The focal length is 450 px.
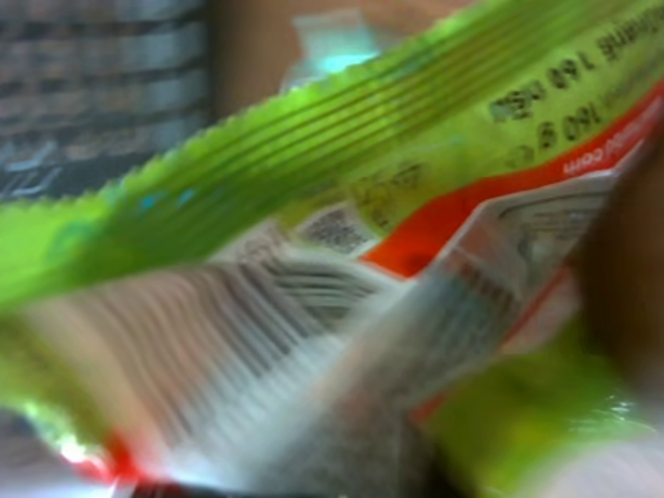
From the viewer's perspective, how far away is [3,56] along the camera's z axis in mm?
305

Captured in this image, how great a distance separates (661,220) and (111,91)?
366 mm

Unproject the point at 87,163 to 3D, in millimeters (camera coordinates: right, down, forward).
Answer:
(-199, -70, 374)

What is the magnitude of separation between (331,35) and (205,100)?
0.174 meters

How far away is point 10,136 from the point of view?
0.336 m

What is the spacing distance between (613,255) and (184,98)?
1.150ft

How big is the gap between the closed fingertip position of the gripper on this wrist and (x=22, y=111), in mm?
352

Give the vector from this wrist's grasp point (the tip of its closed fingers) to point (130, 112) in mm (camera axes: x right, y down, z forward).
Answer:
(-166, -144, 272)

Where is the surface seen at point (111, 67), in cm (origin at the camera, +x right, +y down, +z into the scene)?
(-16.4, -13.6, 34.0)

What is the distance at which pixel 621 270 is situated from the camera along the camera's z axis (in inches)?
5.34

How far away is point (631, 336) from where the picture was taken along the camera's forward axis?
0.447 feet

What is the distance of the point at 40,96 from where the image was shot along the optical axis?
32.9 cm

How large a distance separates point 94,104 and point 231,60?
114mm

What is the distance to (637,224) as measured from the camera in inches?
5.09

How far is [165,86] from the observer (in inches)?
14.52

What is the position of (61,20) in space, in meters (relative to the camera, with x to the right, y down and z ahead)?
(-0.183, -0.155, 0.309)

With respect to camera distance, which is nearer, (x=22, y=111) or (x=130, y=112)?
(x=22, y=111)

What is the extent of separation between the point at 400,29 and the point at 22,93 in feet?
0.905

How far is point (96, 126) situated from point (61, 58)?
54 mm

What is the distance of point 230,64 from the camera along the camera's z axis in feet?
1.262

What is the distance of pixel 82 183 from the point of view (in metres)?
0.381
